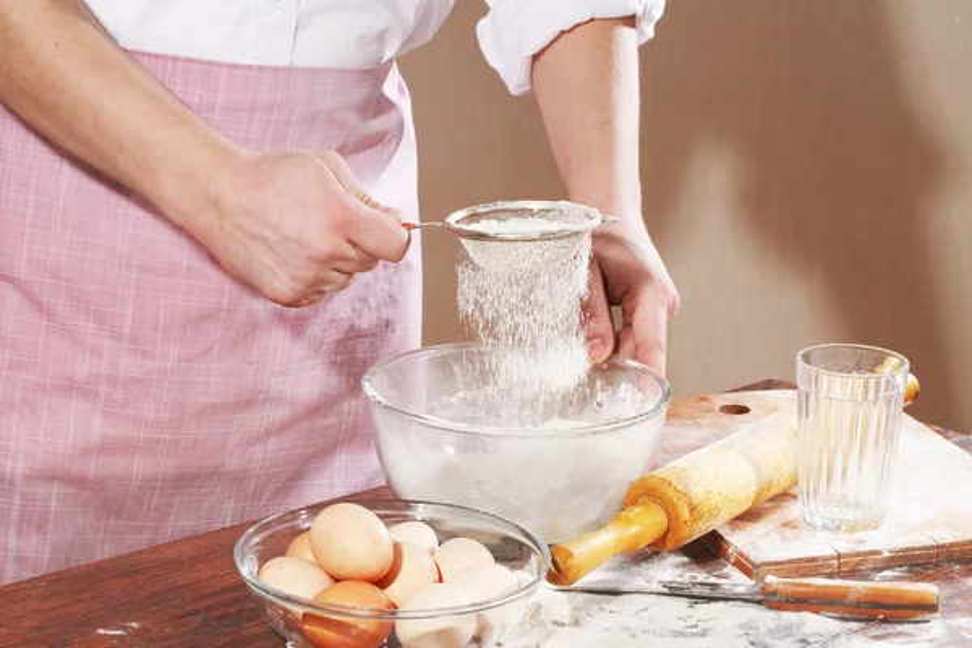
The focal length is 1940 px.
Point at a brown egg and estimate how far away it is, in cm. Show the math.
Pixel: (352, 543)
Edges: (316, 517), (387, 569)
Apparent size = √((387 − 316)² + (569 − 517)²) = 88 px
Real size ≈ 5.3 cm
Depth = focal length × real size / apparent size = 1940 × 5.3 / 88 = 116.8 cm
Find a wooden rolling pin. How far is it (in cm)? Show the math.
Pixel: (694, 494)
Edges: (548, 575), (914, 378)
Apparent size = √((914 − 548)² + (575 − 378)²) = 416 px
Real size ≈ 28.1 cm
Depth = focal length × real size / apparent size = 1940 × 28.1 / 416 = 131.0 cm
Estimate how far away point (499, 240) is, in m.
1.39
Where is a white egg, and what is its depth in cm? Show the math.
Pixel: (294, 577)
Edges: (260, 569), (332, 584)
Apparent size = √((332 − 260)² + (584 − 569)²) = 74 px
Real size ≈ 4.5 cm
Depth = focal length × real size / apparent size = 1940 × 4.5 / 74 = 118.0 cm
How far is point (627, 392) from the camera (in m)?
1.45
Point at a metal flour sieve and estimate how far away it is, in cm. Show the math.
Pixel: (520, 232)
Edges: (407, 227), (616, 221)
Apparent size = √((616 − 407)² + (227 − 221)²) = 209 px
Real size ≈ 15.2 cm
Depth = focal length × real size / apparent size = 1940 × 15.2 / 209 = 141.1 cm
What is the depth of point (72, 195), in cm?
152.0
